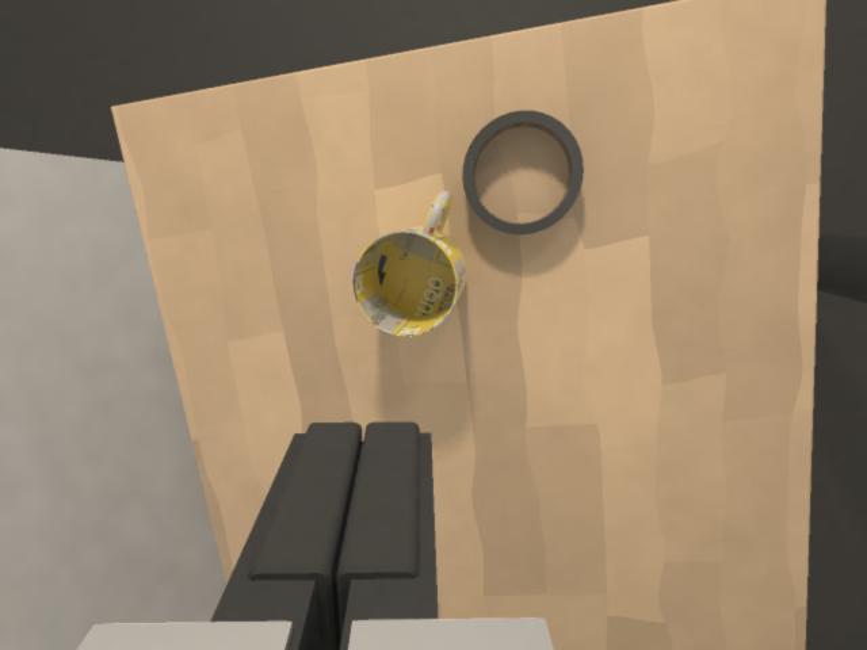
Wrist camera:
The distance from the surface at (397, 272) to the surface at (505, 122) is 15.1cm.
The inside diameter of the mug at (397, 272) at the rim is 7.7cm.
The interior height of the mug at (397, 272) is 7.0cm.
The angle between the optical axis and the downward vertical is 16 degrees.
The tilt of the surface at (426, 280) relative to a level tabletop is 0 degrees.
